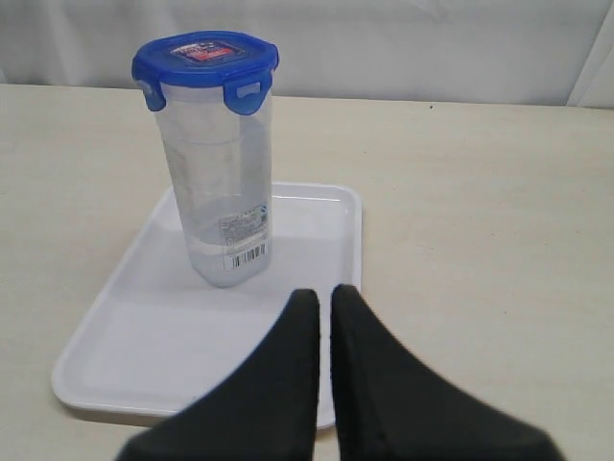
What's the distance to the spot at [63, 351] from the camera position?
Roughly 32.8 cm from the viewpoint.

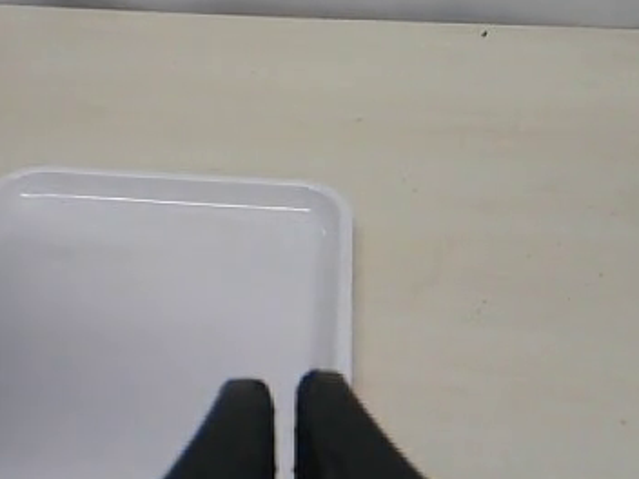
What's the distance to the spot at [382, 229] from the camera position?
Roughly 49.2 cm from the viewpoint.

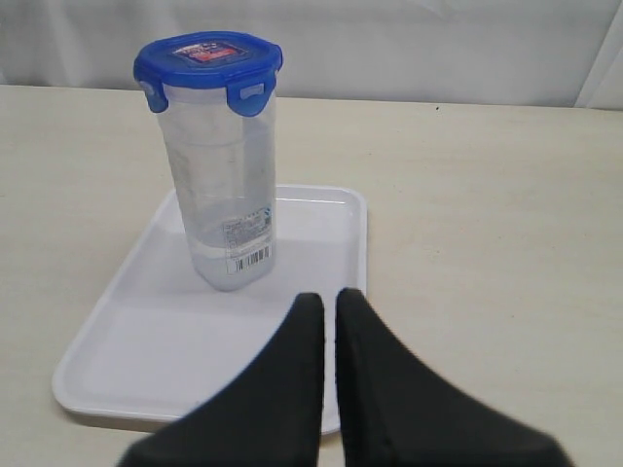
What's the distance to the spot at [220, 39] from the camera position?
Roughly 31.9 cm from the viewpoint.

